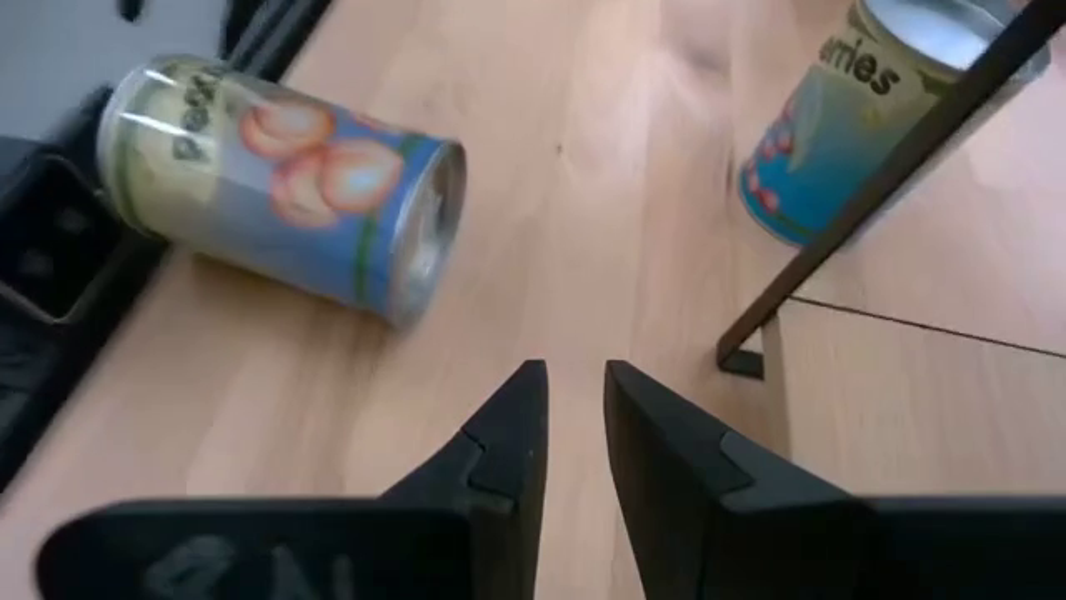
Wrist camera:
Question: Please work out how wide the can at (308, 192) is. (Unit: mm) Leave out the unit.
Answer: 60

